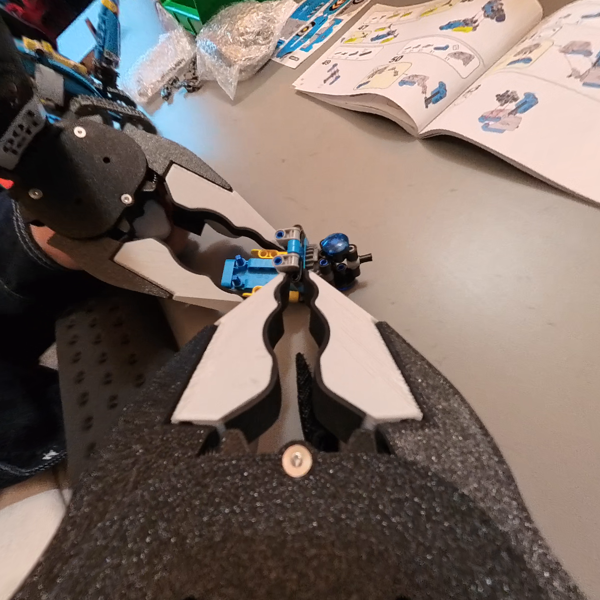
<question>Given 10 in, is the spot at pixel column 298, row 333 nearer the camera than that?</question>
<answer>yep</answer>
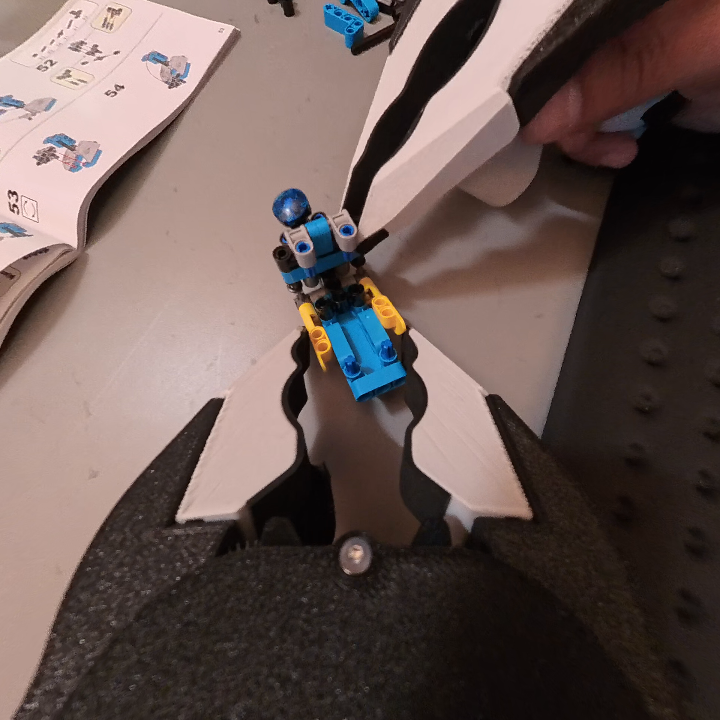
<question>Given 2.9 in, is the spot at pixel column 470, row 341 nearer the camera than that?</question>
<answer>nope</answer>
